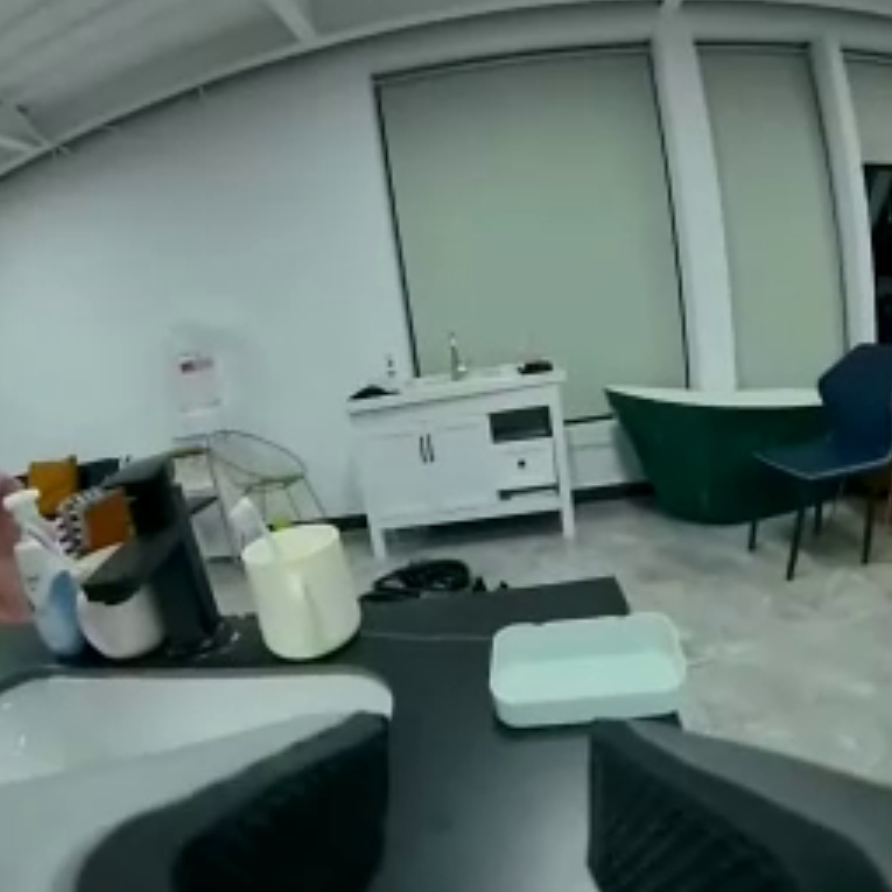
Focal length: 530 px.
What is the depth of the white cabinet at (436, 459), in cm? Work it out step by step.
True size ≈ 100.3 cm
Edges: (356, 469), (568, 445)
Size in the image = √((568 − 356)² + (469 − 445)²) = 213 px
Distance = focal length × true size / size in the image = 530 × 100.3 / 213 = 249.6 cm
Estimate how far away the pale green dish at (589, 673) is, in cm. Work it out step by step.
True size ≈ 13.0 cm
Edges: (487, 680), (682, 663)
Size in the image = √((682 − 487)² + (680 − 663)²) = 196 px
Distance = focal length × true size / size in the image = 530 × 13.0 / 196 = 35.2 cm
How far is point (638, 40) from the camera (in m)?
2.491
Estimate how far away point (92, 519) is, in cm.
245.2
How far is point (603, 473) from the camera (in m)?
2.844
